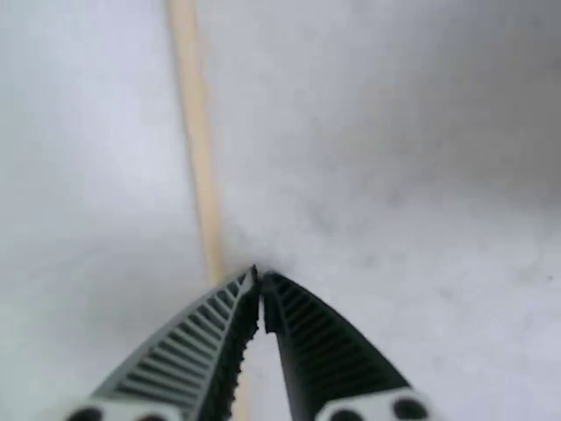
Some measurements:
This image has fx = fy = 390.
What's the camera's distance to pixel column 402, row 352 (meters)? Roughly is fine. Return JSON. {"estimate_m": 0.13}
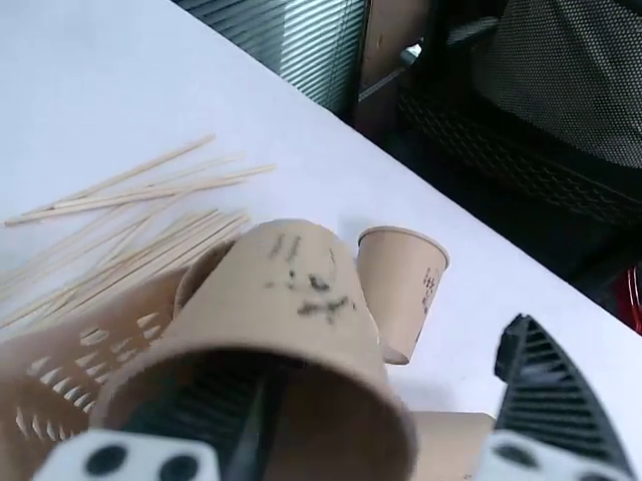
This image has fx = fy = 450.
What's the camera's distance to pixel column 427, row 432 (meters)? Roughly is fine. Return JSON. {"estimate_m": 0.28}
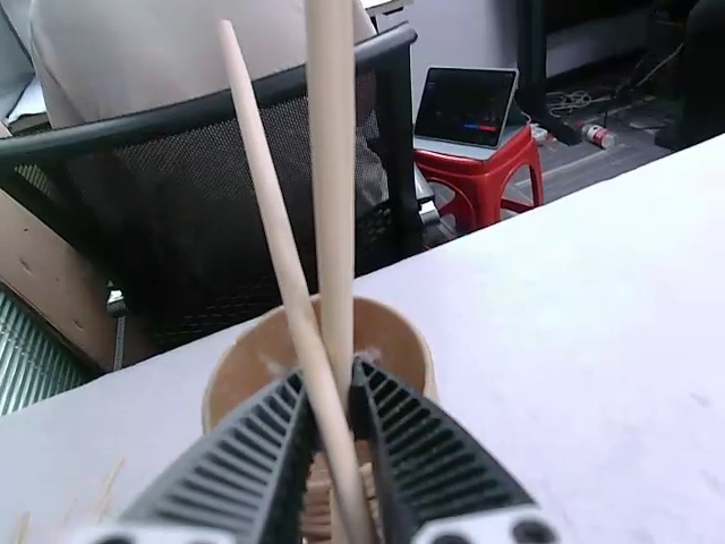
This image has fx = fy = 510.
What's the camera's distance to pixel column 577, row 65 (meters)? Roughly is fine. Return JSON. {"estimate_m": 2.28}
